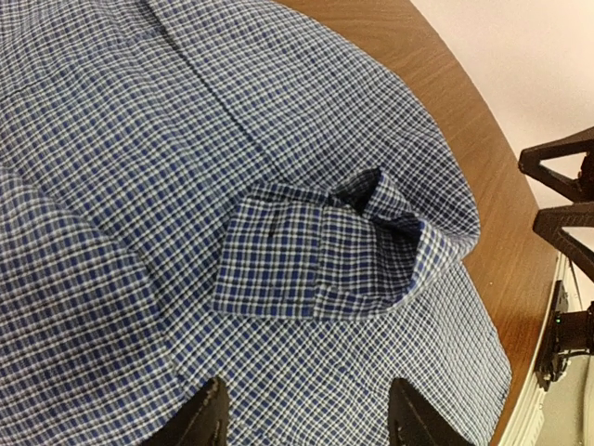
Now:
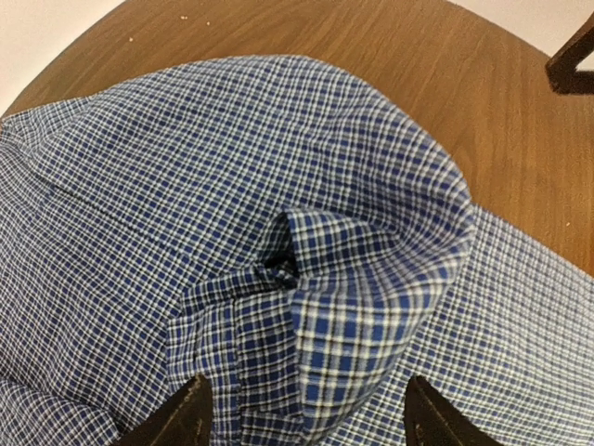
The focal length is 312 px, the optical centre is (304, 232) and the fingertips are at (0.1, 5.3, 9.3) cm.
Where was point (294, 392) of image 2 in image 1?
[364, 280]
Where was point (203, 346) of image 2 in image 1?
[286, 227]
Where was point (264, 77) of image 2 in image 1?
[371, 74]
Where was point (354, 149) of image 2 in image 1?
[413, 158]
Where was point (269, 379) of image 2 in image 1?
[342, 268]
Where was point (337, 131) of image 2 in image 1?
[407, 141]
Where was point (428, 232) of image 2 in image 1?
[447, 227]
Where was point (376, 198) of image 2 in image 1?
[415, 194]
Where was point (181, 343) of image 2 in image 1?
[252, 220]
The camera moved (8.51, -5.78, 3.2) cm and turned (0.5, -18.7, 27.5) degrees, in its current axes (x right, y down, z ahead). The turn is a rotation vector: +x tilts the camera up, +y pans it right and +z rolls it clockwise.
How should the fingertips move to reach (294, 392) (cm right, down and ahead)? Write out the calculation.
In image 1: (364, 280)
Lens distortion: large, but it has little effect on this depth
Without the rotation = (364, 280) rotated by (-0.5, 18.7, -27.5) degrees = (497, 225)
Disparity in x = 497 - 294 = 203 px
Pixels from centre = 497 - 304 = 193 px
Depth = (focal length * move right - pixels from centre * move ahead) / disparity = (312 * 8.51 - 193 * 3.2) / 203 = (2655.12 - 617.6) / 203 = 2037.52 / 203 = 10.0 cm
Right of the camera ~ -0.4 cm
Down from the camera ~ 5.6 cm
Offset = (right, down, depth) - fingertips = (-0.4, 5.6, 10.0) - (0.1, 5.3, 9.3) = (-0.5, 0.3, 0.7) cm
Is that point where the fingertips would close? yes
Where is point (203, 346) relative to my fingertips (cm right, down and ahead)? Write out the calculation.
In image 1: (286, 227)
Lens distortion: large, but it has little effect on this depth
Without the rotation = (286, 227) rotated by (-0.5, 18.7, -27.5) degrees = (386, 214)
Disparity in x = 386 - 203 = 183 px
Pixels from centre = 386 - 304 = 82 px
Depth = (focal length * move right - pixels from centre * move ahead) / disparity = (312 * 8.51 - 82 * 3.2) / 183 = (2655.12 - 262.4) / 183 = 2392.72 / 183 = 13.1 cm
Right of the camera ~ -4.6 cm
Down from the camera ~ 5.2 cm
Offset = (right, down, depth) - fingertips = (-4.6, 5.2, 13.1) - (0.1, 5.3, 9.3) = (-4.7, -0.1, 3.8) cm
Is that point where the fingertips would close? no
